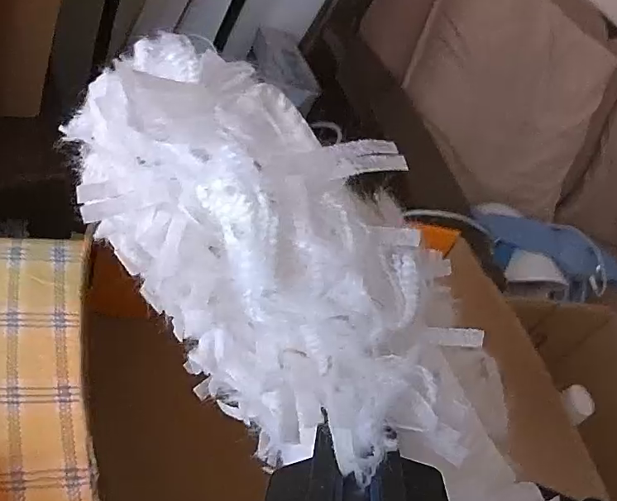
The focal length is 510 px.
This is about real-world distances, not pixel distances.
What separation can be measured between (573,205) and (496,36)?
584 millimetres

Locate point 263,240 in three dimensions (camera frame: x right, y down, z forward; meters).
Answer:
(-0.008, -0.002, 0.092)

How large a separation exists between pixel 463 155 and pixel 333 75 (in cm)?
27.5

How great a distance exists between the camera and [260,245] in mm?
92

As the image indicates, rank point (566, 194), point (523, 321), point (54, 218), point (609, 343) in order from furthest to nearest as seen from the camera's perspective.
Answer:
point (566, 194) → point (54, 218) → point (609, 343) → point (523, 321)

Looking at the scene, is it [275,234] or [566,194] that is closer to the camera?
[275,234]

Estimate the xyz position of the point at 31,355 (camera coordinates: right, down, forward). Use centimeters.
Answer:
(-15.5, 5.4, 25.0)

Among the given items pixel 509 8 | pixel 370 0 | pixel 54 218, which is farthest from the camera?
pixel 370 0

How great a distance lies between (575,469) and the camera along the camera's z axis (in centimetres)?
25.5

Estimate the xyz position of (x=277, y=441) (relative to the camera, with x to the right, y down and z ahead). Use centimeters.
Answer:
(-0.6, 3.6, 9.2)

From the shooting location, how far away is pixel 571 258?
2.944 ft

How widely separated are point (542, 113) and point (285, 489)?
103.5 centimetres

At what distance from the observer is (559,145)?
99.8cm

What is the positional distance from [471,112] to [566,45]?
1.050ft

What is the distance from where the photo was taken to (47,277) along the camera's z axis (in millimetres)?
286

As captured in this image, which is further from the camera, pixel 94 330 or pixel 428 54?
pixel 428 54

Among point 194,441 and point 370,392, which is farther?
point 194,441

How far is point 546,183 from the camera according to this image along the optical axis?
1.02 meters

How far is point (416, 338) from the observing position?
10.2cm

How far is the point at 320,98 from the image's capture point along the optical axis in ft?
2.91

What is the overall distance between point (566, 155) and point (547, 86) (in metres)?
0.18

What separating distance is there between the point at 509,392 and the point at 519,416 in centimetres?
1.8

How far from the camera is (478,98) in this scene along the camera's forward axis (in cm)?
85.8
